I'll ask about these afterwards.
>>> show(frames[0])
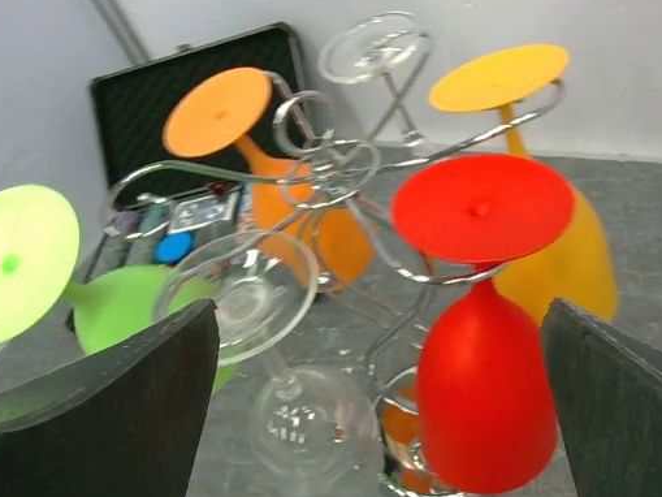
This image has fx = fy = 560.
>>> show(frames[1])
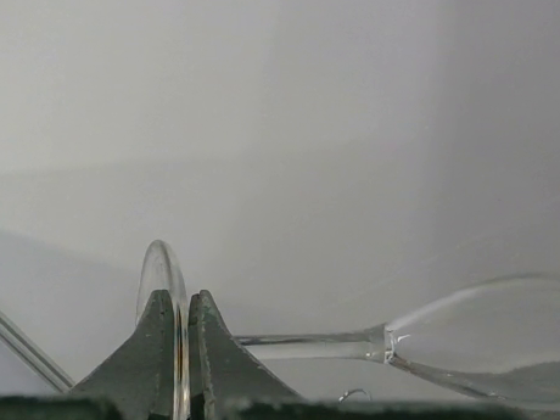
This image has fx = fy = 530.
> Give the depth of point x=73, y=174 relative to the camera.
79.6 centimetres
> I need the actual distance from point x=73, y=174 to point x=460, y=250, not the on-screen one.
57.4 centimetres
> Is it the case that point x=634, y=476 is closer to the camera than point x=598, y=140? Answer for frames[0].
yes
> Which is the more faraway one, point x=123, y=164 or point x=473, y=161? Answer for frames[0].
point x=123, y=164
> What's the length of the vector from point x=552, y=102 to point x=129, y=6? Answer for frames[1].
50.7 centimetres
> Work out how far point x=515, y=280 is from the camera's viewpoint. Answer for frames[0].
31.7 centimetres
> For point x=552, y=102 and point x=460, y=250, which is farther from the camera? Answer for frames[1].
point x=460, y=250
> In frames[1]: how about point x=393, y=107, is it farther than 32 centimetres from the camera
yes
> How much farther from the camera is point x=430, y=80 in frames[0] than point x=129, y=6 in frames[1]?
11.0 centimetres
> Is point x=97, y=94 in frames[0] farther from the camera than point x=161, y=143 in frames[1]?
yes
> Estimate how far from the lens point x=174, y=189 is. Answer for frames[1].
77.8 centimetres
